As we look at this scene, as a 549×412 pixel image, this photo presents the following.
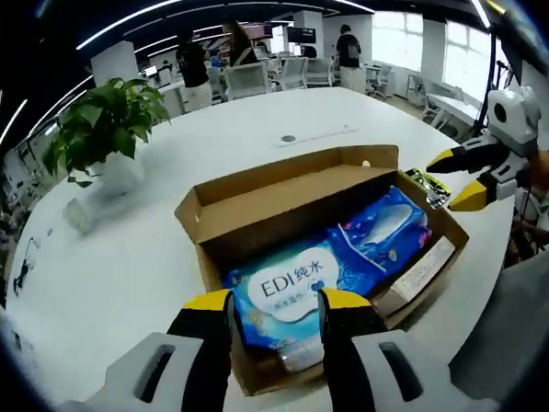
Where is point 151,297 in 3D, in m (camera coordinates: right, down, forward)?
(-0.185, 0.137, 0.225)

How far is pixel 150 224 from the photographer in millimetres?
327

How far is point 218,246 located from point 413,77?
5.52 m

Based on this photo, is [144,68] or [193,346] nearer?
[193,346]

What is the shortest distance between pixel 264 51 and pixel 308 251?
3.62 meters

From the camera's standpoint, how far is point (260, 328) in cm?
17.6

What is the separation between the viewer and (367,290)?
18.4 centimetres

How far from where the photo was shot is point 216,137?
56.6cm

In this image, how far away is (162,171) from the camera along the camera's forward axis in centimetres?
46.1

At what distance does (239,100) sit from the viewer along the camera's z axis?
87.4 cm

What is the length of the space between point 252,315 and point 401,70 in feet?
18.76

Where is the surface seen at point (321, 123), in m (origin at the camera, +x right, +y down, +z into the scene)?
(0.151, -0.267, 0.578)

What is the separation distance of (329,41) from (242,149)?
266.85 inches

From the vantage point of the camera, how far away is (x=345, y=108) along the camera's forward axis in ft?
2.31

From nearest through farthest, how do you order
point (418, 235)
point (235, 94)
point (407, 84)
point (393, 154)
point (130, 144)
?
point (418, 235) < point (393, 154) < point (130, 144) < point (235, 94) < point (407, 84)

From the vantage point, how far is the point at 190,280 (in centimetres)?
24.6

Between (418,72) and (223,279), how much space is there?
18.320 feet

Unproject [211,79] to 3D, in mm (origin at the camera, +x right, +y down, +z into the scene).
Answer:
(-964, -1931, 2409)

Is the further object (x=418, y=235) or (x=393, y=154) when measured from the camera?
(x=393, y=154)

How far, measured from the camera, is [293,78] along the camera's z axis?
8.099 ft

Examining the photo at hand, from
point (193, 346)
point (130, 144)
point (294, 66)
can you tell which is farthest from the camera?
point (294, 66)

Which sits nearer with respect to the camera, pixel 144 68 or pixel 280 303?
pixel 280 303

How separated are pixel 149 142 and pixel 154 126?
0.23 metres
